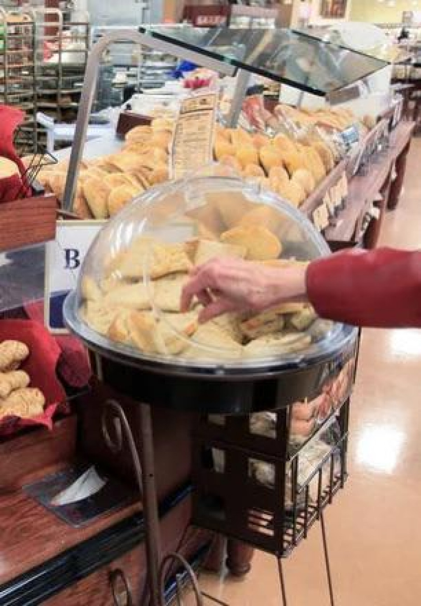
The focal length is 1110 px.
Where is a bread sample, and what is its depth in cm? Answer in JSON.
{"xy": [162, 332], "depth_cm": 160.1}
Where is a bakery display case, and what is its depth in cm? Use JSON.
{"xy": [159, 276], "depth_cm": 171.2}
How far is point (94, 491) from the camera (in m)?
1.909
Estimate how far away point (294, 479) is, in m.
1.846
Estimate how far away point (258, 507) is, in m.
1.867
